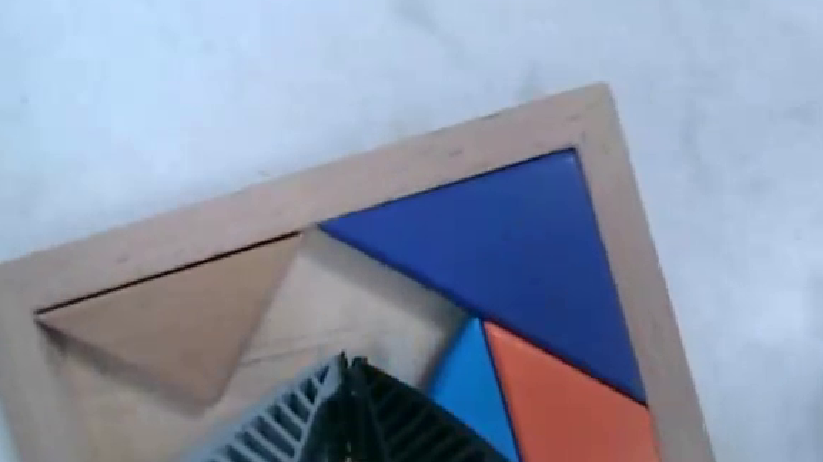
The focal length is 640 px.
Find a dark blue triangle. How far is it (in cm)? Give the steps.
Position in the image: (504, 241)
Edges: (481, 315), (567, 151)
Size in pixels = √((567 − 481)² + (315 − 151)²) = 185 px
Actual size ≈ 3.4 cm
Distance from the camera = focal length × actual size / size in pixels = 640 × 3.4 / 185 = 11.8 cm
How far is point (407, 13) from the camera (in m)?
0.124
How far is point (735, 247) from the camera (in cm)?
12.9
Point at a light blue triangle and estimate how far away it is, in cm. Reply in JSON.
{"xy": [465, 388], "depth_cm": 11.6}
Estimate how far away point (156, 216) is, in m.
0.113
